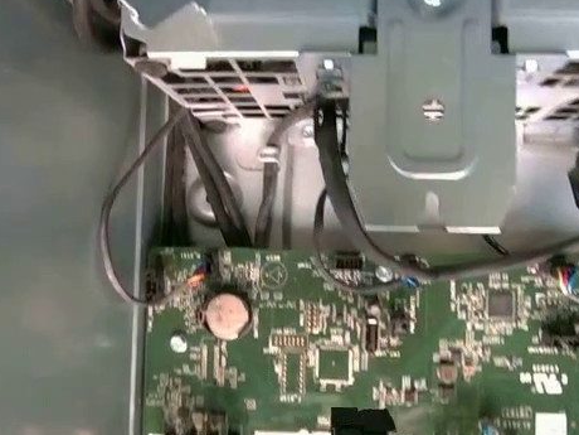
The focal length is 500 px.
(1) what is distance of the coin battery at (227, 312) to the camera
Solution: I'd say 226mm.
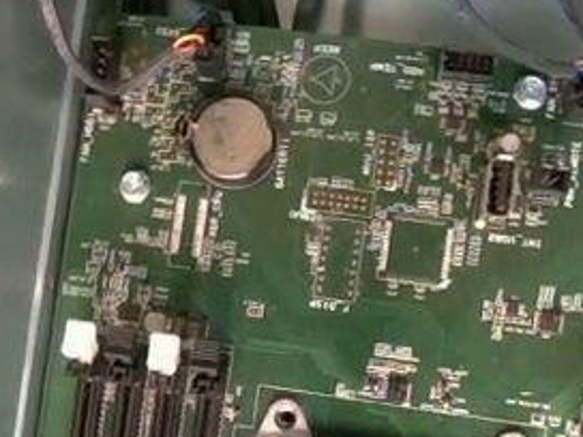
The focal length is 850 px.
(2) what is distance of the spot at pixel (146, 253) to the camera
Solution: I'd say 215mm.
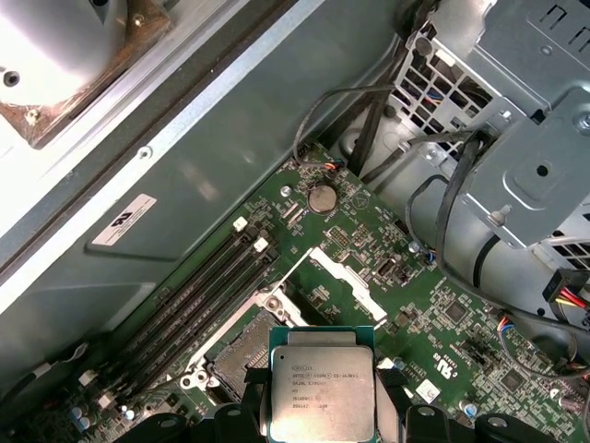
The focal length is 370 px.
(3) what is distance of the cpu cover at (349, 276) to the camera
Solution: I'd say 260mm.
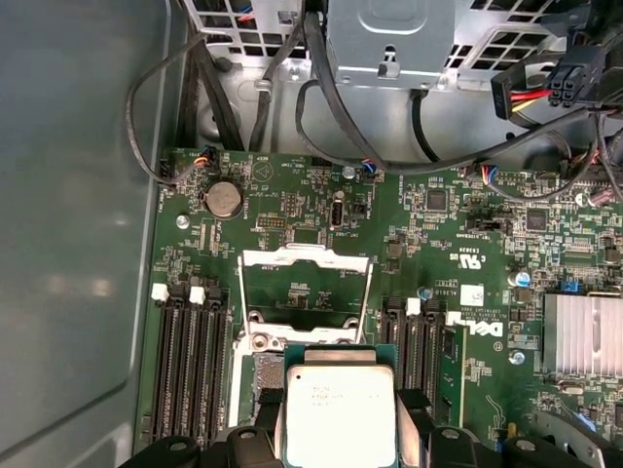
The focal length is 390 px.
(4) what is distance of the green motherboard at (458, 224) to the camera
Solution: I'd say 221mm.
